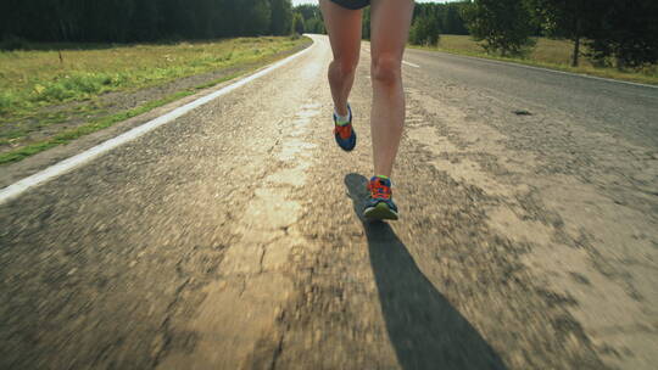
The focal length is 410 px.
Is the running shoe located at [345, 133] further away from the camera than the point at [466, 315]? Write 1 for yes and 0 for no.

1

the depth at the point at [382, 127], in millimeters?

around 1247 millimeters

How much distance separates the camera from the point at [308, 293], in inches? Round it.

around 35 inches

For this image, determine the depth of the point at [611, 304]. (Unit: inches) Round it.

around 33 inches

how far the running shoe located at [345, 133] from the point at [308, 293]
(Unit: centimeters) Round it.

around 88 centimeters

